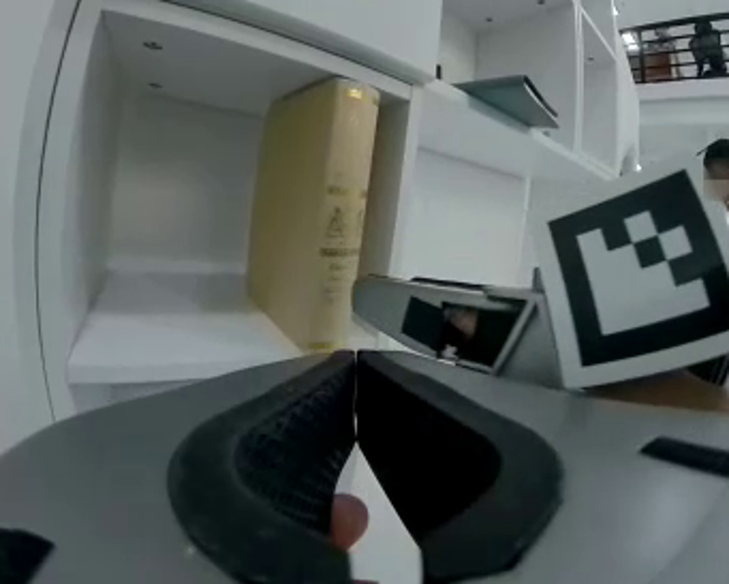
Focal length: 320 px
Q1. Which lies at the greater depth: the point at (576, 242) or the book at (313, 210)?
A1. book at (313, 210)

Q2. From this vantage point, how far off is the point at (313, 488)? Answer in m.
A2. 0.097

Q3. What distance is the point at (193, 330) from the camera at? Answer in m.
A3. 0.265

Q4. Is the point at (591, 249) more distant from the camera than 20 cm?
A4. no

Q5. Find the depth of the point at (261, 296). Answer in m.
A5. 0.332

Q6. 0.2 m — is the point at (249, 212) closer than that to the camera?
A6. no

